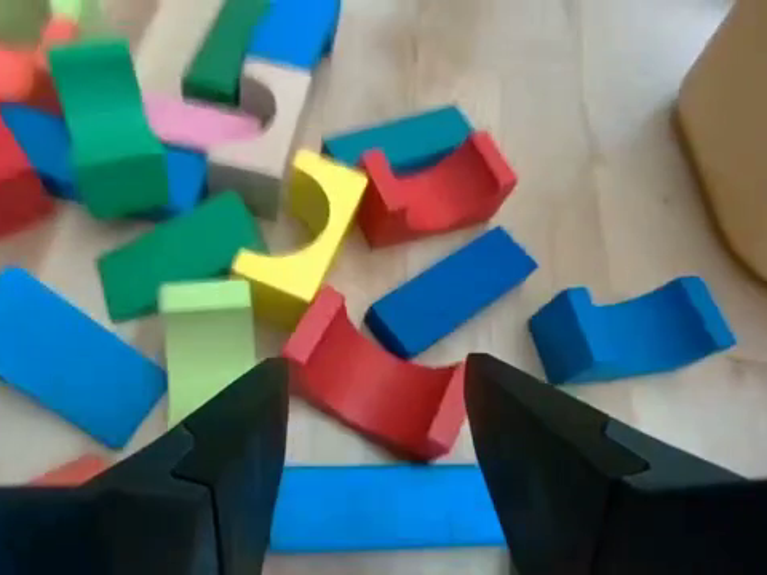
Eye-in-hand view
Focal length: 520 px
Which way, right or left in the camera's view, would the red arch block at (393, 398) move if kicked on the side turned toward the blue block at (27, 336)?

Right

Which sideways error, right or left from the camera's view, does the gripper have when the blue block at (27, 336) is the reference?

Right

